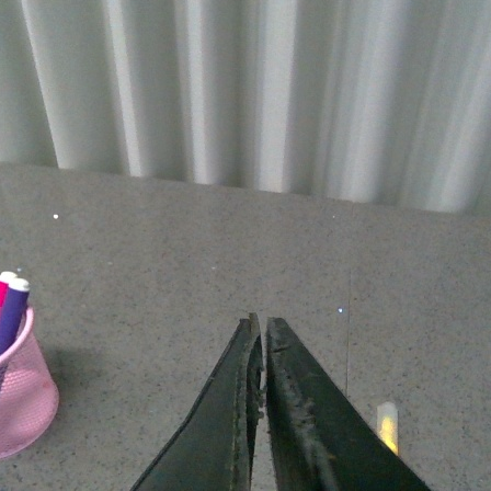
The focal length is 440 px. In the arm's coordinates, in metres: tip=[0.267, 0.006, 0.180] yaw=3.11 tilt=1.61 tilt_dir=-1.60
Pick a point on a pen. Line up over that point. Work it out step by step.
Pen: at (2, 282)
Where the gripper would land: below the picture
Error right in the picture ≈ -0.174 m
Error up in the picture ≈ 0.180 m
Picture right, in the arm's axes = (cos(yaw), sin(yaw)) = (cos(3.11), sin(3.11)) = (-1.000, 0.032)
Picture up, in the arm's axes = (-sin(yaw), cos(yaw)) = (-0.032, -1.000)
Move = error right × picture right + error up × picture up = -0.174 × (-1.000, 0.032) + 0.180 × (-0.032, -1.000) = (0.168, -0.186) m
New position = tip + move = (0.267, 0.006) + (0.168, -0.186) = (0.435, -0.180) m
Length of the move = √(0.168² + (-0.186)²) = 0.251 m
Already lined up (within 0.02 m)? 0.251 ≥ 0.02, so no
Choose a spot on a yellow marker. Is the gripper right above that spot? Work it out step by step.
Yellow marker: at (387, 413)
Where the gripper would land: below the picture
Error right in the picture ≈ 0.110 m
Error up in the picture ≈ 0.159 m
Picture right, in the arm's axes = (cos(yaw), sin(yaw)) = (cos(3.11), sin(3.11)) = (-1.000, 0.032)
Picture up, in the arm's axes = (-sin(yaw), cos(yaw)) = (-0.032, -1.000)
Move = error right × picture right + error up × picture up = 0.110 × (-1.000, 0.032) + 0.159 × (-0.032, -1.000) = (-0.115, -0.155) m
New position = tip + move = (0.267, 0.006) + (-0.115, -0.155) = (0.152, -0.149) m
Length of the move = √((-0.115)² + (-0.155)²) = 0.193 m
Lined up (within 0.02 m)? 0.193 ≥ 0.02, so no
